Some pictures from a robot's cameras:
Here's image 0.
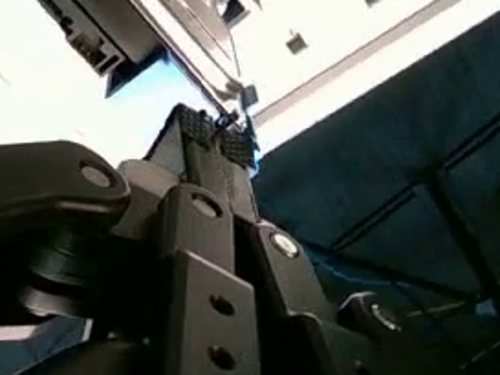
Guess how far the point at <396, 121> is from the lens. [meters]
About 1.26 metres.
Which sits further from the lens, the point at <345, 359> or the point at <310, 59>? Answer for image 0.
I think the point at <310, 59>.
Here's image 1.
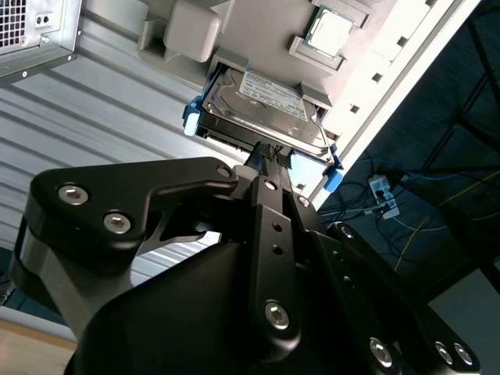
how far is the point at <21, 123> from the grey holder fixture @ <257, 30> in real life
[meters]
The distance is about 0.31 metres.
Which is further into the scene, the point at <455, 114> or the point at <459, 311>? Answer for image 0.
The point at <459, 311> is the more distant one.
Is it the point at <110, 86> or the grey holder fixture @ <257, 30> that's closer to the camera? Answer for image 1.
The grey holder fixture @ <257, 30> is in front.
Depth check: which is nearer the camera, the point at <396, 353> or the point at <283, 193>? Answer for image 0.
That would be the point at <396, 353>.
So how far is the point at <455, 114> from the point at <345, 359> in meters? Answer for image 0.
~1.22 metres
